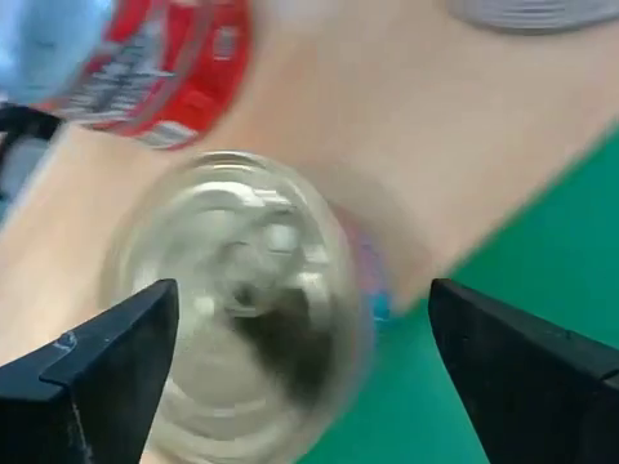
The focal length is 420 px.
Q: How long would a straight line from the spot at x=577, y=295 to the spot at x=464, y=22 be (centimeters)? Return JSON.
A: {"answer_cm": 18.2}
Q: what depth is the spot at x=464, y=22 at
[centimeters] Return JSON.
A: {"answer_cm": 27.9}
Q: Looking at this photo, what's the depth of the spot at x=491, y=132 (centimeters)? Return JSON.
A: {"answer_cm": 26.3}
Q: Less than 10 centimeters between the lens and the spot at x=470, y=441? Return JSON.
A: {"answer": false}
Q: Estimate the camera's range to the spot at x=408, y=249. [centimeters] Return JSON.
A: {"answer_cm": 27.5}
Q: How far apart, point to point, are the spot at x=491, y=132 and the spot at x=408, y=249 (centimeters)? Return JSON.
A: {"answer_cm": 8.7}
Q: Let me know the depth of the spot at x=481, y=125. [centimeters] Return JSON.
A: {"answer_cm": 26.6}
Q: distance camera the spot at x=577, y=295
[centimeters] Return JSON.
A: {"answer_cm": 23.5}
